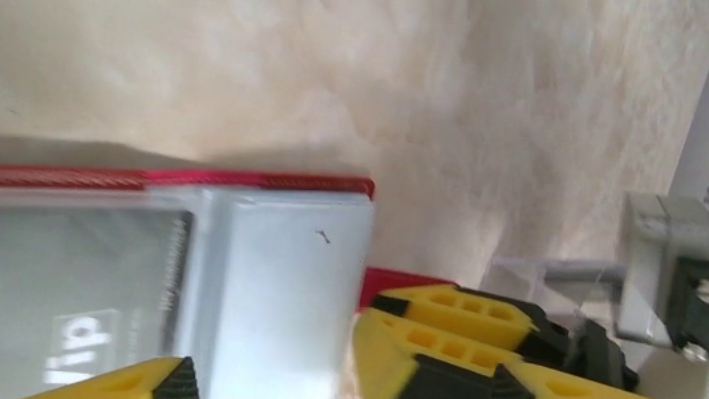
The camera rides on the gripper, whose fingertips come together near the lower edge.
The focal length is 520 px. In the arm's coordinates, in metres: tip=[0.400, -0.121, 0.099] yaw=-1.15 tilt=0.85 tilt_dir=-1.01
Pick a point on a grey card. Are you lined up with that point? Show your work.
Grey card: at (57, 283)
Going straight down, the gripper lands at: (140, 258)
Error right in the picture ≈ -0.021 m
Error up in the picture ≈ 0.000 m
Picture right, in the arm's axes = (cos(yaw), sin(yaw)) = (cos(-1.15), sin(-1.15)) = (0.408, -0.913)
Picture up, in the arm's axes = (-sin(yaw), cos(yaw)) = (0.913, 0.408)
Move = error right * picture right + error up * picture up = -0.021 * (0.408, -0.913) + 0.000 * (0.913, 0.408) = (-0.009, 0.019) m
New position = tip + move = (0.400, -0.121) + (-0.009, 0.019) = (0.391, -0.102) m
Length of the move = sqrt((-0.009)^2 + 0.019^2) = 0.021 m
Lined up (within 0.02 m)? 0.021 >= 0.02, so no
